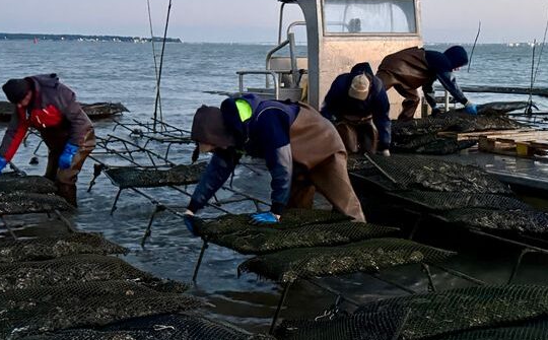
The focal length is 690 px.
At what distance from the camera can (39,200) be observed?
6799mm

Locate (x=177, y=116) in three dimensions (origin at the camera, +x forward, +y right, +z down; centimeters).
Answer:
(2498, -350, -194)

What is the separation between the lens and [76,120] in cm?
851

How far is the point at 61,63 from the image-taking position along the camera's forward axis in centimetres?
7119

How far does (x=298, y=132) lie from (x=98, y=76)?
46.3 meters

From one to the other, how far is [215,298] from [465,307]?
2791 millimetres

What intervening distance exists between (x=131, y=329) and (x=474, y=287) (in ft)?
6.64

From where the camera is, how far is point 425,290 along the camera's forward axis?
631cm

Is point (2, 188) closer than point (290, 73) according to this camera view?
Yes

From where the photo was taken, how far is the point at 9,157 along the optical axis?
8.20 m

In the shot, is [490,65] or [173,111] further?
[490,65]

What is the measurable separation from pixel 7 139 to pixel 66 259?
3825mm

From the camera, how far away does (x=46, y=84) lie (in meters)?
8.28

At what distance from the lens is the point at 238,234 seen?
5.35 meters

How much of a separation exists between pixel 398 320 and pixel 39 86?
599cm

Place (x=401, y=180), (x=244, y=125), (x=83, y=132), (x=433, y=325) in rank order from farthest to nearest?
(x=83, y=132) → (x=401, y=180) → (x=244, y=125) → (x=433, y=325)

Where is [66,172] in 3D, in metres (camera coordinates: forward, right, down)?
(8.91, -2.68, 0.03)

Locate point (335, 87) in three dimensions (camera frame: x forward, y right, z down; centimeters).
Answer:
(822, 73, -97)

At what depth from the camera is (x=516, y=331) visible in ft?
11.6

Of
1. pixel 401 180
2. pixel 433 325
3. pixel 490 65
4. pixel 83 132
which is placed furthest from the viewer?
pixel 490 65

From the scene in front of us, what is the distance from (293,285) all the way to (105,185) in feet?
19.7

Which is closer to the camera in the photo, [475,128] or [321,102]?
[475,128]

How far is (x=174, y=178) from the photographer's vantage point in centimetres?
847
